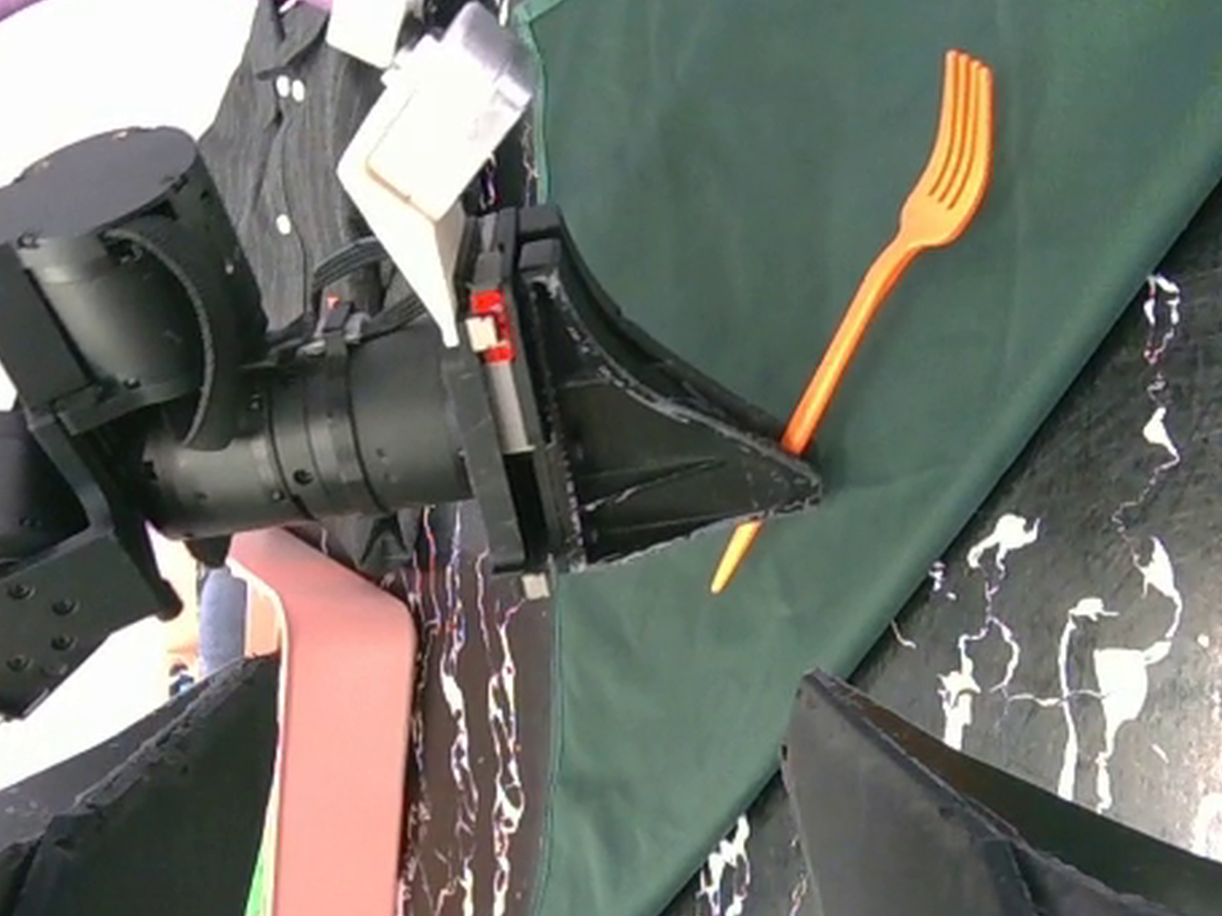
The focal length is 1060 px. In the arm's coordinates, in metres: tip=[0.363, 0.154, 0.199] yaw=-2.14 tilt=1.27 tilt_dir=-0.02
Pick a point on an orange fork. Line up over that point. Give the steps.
Orange fork: at (946, 194)
Going straight down, the gripper lands at: (1199, 660)
Gap right in the image: about -0.052 m
Gap up in the image: about 0.129 m
Image right, in the arm's axes = (cos(yaw), sin(yaw)) = (cos(-2.14), sin(-2.14)) = (-0.539, -0.842)
Image up, in the arm's axes = (-sin(yaw), cos(yaw)) = (0.842, -0.539)
Move = gap right * image right + gap up * image up = -0.052 * (-0.539, -0.842) + 0.129 * (0.842, -0.539) = (0.137, -0.026) m
Target = tip + move = (0.363, 0.154) + (0.137, -0.026) = (0.500, 0.128) m
Distance to move = sqrt(0.137^2 + (-0.026)^2) = 0.139 m
Lined up before moving (within 0.02 m)? 0.139 >= 0.02, so no
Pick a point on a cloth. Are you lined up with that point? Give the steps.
Cloth: at (745, 55)
Going straight down, the gripper lands at: (1199, 660)
Gap right in the image: about -0.135 m
Gap up in the image: about 0.213 m
Image right, in the arm's axes = (cos(yaw), sin(yaw)) = (cos(-2.14), sin(-2.14)) = (-0.539, -0.842)
Image up, in the arm's axes = (-sin(yaw), cos(yaw)) = (0.842, -0.539)
Move = gap right * image right + gap up * image up = -0.135 * (-0.539, -0.842) + 0.213 * (0.842, -0.539) = (0.252, -0.001) m
Target = tip + move = (0.363, 0.154) + (0.252, -0.001) = (0.615, 0.153) m
Distance to move = sqrt(0.252^2 + (-0.001)^2) = 0.252 m
Lined up (within 0.02 m)? 0.252 >= 0.02, so no
